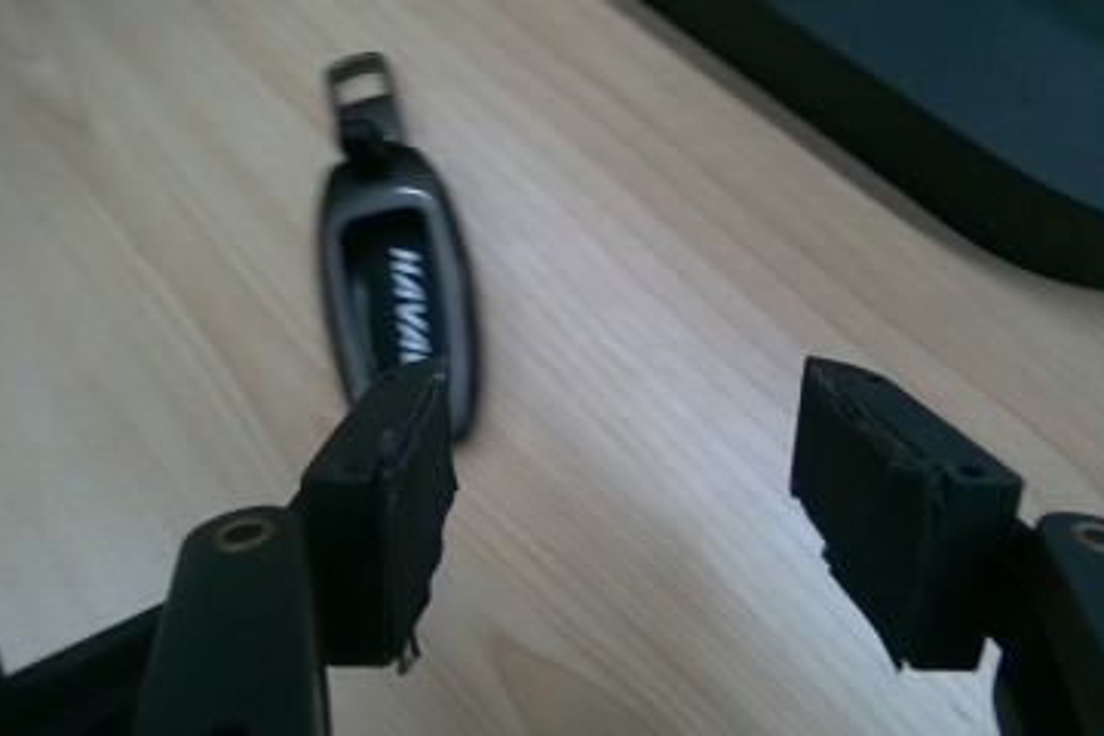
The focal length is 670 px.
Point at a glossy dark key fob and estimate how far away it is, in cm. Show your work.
Position in the image: (394, 262)
Opposite edges: (323, 256), (461, 240)
Size in the image = √((461 − 323)² + (256 − 240)²) = 139 px
Physical size ≈ 3.7 cm
Distance = focal length × physical size / size in the image = 670 × 3.7 / 139 = 17.8 cm
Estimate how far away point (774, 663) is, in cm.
15.6
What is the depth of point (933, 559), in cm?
6.8
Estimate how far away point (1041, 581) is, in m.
0.061
